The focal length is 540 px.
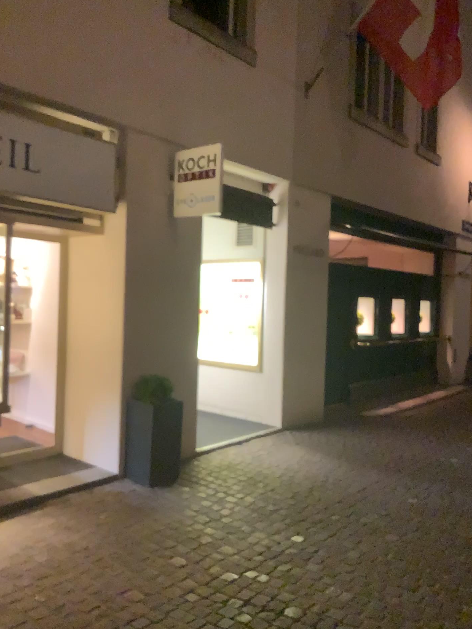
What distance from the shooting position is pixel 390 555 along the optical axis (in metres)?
3.49

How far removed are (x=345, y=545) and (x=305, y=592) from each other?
2.33 ft

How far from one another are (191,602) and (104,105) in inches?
148

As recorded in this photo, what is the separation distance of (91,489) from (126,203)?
96.4 inches

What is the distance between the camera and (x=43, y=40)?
403 cm

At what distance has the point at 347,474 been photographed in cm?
498

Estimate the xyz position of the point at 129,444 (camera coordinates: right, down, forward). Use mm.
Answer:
(-944, 1150, 4797)

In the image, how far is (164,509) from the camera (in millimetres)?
4171

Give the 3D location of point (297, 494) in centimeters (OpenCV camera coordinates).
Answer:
(51, 150, 452)

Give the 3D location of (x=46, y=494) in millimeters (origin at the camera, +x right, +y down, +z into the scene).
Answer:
(-1465, 1393, 4197)

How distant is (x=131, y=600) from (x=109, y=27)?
4.26 meters

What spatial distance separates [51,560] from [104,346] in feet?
6.57

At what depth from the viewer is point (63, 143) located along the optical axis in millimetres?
4269

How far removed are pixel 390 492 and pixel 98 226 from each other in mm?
3420

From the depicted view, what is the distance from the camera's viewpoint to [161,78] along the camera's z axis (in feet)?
16.1

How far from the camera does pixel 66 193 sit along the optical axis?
433 centimetres

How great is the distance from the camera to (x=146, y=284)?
16.1 feet

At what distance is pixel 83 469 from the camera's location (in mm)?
4779
